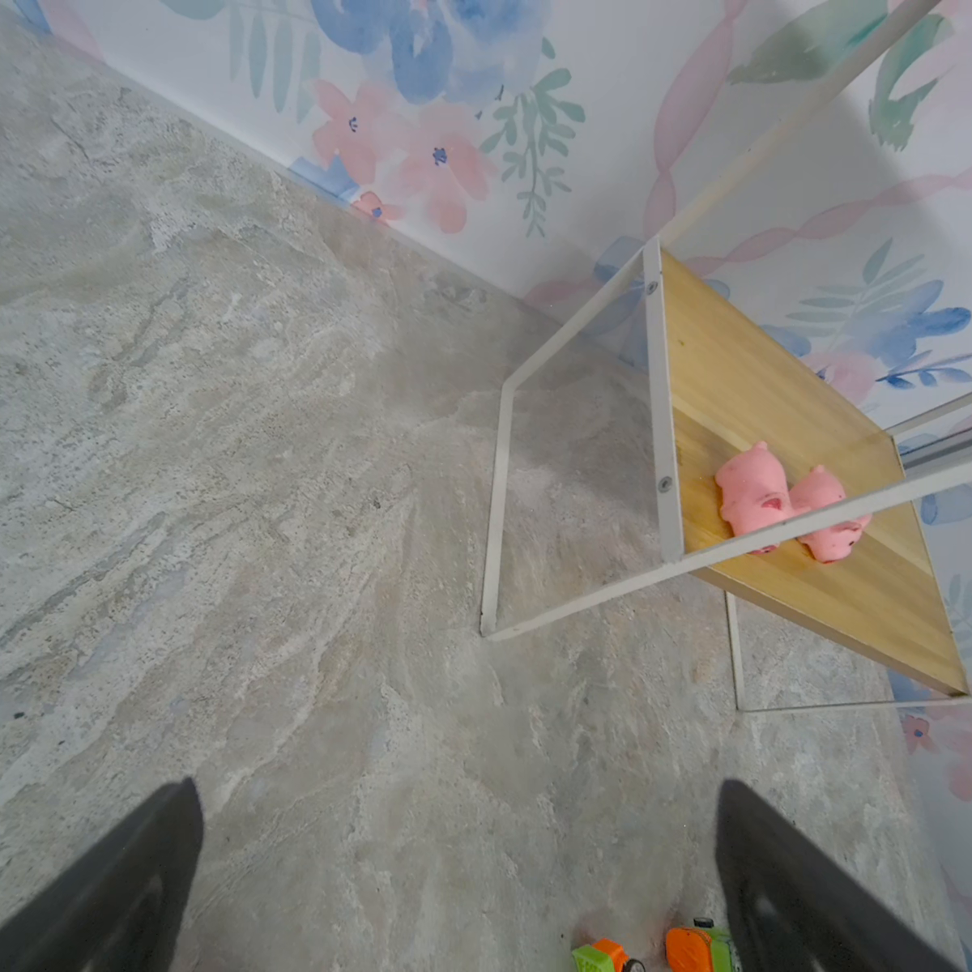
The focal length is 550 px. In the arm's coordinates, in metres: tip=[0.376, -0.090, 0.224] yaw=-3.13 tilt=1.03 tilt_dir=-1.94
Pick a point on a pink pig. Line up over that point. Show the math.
Pink pig: pixel (754, 491)
Going straight down, the gripper lands at: (212, 798)
Gap right in the picture ≈ 0.187 m
Gap up in the picture ≈ 0.119 m
Picture right, in the arm's axes = (cos(yaw), sin(yaw)) = (cos(-3.13), sin(-3.13)) = (-1.000, -0.012)
Picture up, in the arm's axes = (-sin(yaw), cos(yaw)) = (0.012, -1.000)
Move = gap right · picture right + gap up · picture up = 0.187 · (-1.000, -0.012) + 0.119 · (0.012, -1.000) = (-0.186, -0.121) m
New position = tip + move = (0.376, -0.090) + (-0.186, -0.121) = (0.190, -0.211) m
Length of the move = √((-0.186)² + (-0.121)²) = 0.222 m
Lined up to begin with (within 0.02 m)? 0.222 ≥ 0.02, so no
